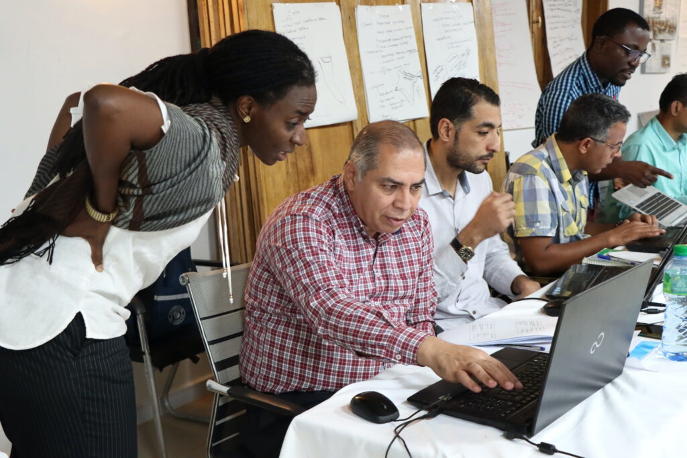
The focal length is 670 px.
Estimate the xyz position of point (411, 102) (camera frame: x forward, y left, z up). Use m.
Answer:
(3.37, -0.34, 0.63)

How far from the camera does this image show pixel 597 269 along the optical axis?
6.90 feet

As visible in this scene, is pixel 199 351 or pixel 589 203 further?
pixel 589 203

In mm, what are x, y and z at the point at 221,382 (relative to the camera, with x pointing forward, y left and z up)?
(1798, 326, -411)

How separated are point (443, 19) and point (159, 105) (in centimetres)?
285

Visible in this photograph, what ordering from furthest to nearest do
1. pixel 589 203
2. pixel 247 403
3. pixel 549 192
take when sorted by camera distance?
pixel 589 203 → pixel 549 192 → pixel 247 403

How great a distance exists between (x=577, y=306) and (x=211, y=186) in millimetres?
607

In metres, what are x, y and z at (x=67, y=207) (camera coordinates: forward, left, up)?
(1.10, 0.45, 0.04)

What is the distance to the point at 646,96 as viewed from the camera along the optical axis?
6348 millimetres

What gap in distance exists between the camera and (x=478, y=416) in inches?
42.7

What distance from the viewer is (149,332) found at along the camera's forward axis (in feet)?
7.76

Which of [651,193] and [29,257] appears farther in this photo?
[651,193]

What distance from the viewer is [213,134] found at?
112 centimetres

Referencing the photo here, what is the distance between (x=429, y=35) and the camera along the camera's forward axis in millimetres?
3500

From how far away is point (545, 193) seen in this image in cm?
258

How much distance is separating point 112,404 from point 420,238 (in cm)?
98

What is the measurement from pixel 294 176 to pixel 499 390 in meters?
1.78

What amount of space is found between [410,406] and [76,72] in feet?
6.10

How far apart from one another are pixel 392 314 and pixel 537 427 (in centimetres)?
79

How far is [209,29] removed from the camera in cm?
267

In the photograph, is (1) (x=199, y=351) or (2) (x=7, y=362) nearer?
(2) (x=7, y=362)

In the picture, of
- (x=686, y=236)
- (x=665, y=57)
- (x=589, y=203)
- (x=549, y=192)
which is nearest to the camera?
(x=686, y=236)

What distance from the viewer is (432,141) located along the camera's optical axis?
8.04ft
